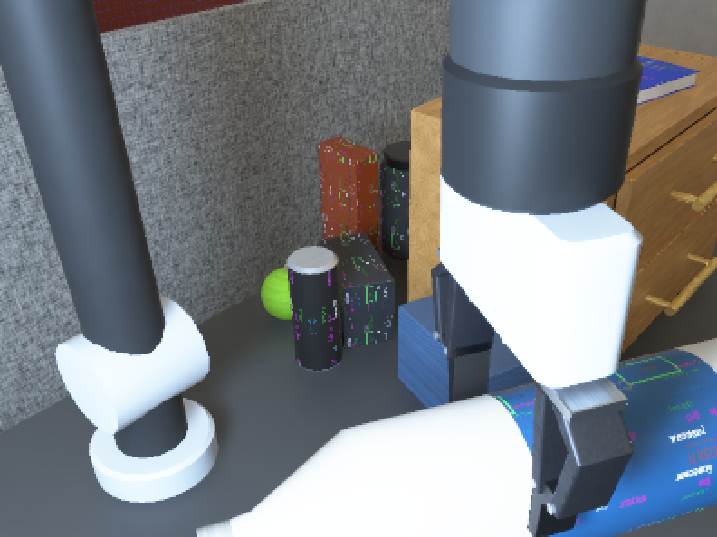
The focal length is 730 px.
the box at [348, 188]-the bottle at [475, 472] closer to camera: The bottle.
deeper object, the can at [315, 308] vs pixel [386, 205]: Pixel [386, 205].
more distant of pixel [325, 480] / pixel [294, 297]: Pixel [294, 297].
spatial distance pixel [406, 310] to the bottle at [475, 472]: 415 millimeters.
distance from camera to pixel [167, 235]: 1180 millimeters.
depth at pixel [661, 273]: 810 millimeters.
